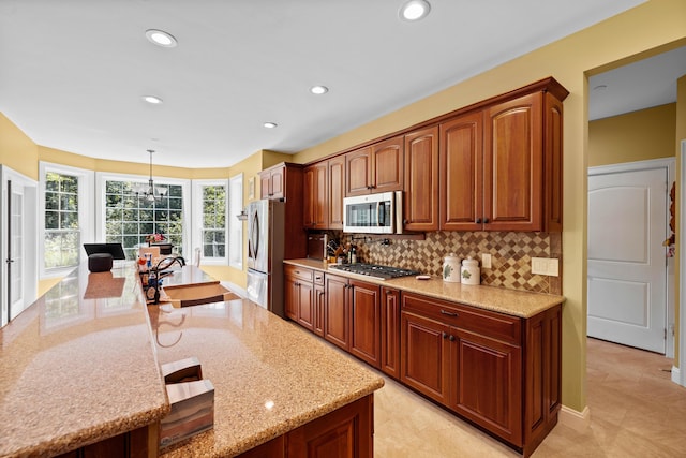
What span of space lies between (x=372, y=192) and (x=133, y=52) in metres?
2.35

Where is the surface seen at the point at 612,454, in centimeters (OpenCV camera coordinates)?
(166, 139, 185)

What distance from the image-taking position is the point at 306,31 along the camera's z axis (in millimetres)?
2039

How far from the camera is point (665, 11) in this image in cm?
173

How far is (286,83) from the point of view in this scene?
9.07 feet

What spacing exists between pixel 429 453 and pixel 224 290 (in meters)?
1.89

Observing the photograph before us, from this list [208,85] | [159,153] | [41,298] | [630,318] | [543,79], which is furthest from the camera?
[159,153]

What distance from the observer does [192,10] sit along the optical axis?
1812 mm

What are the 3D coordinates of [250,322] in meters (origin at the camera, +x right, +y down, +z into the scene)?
(-0.49, 0.50, 1.60)

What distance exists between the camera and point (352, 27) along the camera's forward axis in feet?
6.55

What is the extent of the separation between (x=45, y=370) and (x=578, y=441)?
277 centimetres

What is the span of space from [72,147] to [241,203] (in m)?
2.77

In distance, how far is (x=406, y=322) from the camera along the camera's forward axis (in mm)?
2443

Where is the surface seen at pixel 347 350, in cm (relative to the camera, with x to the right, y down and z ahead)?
(5, 126, 313)

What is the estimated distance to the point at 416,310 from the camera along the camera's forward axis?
7.75ft

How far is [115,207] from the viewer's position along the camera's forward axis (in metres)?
5.89

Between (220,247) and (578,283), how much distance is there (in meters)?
6.33

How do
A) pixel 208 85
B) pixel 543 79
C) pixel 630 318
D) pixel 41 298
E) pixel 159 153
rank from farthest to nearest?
pixel 159 153, pixel 630 318, pixel 208 85, pixel 543 79, pixel 41 298

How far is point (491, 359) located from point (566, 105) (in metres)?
1.83

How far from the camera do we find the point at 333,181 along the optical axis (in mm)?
3914

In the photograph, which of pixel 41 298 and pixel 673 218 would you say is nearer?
pixel 41 298

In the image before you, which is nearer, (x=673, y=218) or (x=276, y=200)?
(x=673, y=218)

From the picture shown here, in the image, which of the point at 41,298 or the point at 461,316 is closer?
the point at 41,298
